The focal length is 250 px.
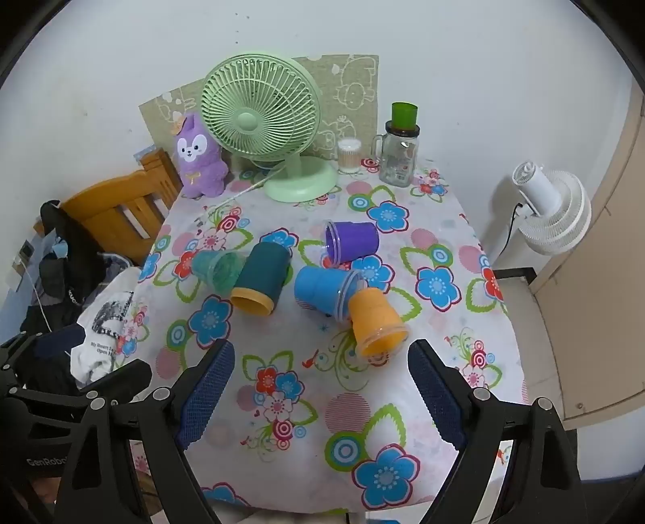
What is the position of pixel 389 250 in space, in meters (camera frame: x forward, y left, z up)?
(0.420, -0.120, 0.045)

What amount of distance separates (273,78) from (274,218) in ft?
0.918

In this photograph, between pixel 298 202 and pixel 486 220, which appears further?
pixel 486 220

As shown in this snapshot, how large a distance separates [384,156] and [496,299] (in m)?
0.360

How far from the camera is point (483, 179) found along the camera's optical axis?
63.2 centimetres

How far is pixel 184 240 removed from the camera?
48.7cm

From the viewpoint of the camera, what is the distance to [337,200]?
506 millimetres

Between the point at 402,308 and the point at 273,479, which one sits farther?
the point at 402,308

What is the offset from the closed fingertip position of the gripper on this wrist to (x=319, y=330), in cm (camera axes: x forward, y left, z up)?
(22.1, 0.2, -4.2)

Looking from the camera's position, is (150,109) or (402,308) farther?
(150,109)

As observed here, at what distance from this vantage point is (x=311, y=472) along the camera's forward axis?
0.784 feet

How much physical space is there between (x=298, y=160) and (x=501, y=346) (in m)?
0.530

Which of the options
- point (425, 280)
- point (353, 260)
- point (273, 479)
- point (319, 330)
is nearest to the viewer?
point (273, 479)

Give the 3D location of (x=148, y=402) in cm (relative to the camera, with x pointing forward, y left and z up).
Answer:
(6.2, 5.9, -4.4)

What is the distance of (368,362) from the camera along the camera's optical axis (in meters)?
0.318

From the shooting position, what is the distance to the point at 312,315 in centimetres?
36.5

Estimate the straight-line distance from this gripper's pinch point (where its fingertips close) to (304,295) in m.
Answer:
0.214

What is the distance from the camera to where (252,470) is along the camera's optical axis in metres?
0.242

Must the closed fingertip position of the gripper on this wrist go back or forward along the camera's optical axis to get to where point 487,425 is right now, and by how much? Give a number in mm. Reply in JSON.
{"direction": "back", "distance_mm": 76}

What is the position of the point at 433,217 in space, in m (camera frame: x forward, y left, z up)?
(0.458, -0.229, 0.120)

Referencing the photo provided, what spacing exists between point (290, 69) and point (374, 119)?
0.320 m

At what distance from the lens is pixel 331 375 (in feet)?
1.024

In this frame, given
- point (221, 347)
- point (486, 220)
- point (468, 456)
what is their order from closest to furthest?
point (468, 456), point (221, 347), point (486, 220)

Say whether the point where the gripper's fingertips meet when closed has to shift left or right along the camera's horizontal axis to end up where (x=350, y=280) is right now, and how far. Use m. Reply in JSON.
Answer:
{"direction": "right", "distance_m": 0.037}

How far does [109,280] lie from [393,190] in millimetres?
1061

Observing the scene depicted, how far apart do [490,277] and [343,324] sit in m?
0.280

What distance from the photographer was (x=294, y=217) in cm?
48.6
